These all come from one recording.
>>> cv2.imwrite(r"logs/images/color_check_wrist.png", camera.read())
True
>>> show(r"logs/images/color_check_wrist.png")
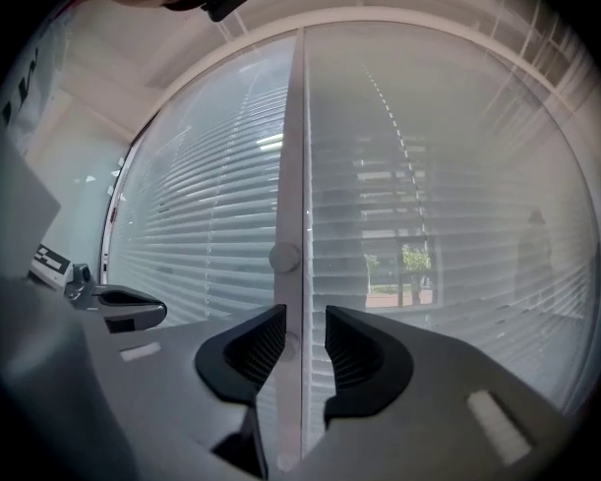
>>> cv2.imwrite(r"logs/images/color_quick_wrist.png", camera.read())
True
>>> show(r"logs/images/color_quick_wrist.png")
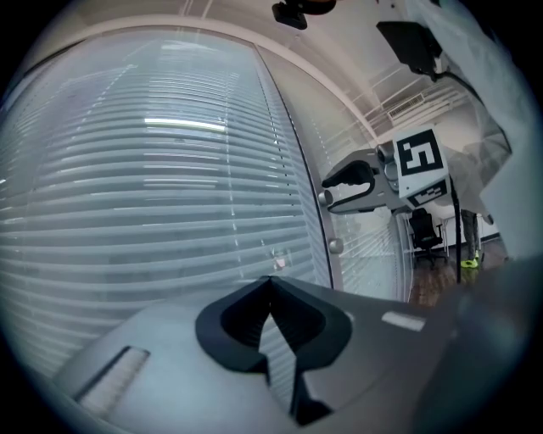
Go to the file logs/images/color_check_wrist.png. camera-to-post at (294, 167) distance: 0.17 meters.
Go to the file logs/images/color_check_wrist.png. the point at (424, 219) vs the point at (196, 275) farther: The point at (196, 275).
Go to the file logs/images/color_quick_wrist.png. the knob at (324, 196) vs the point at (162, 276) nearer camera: The point at (162, 276).
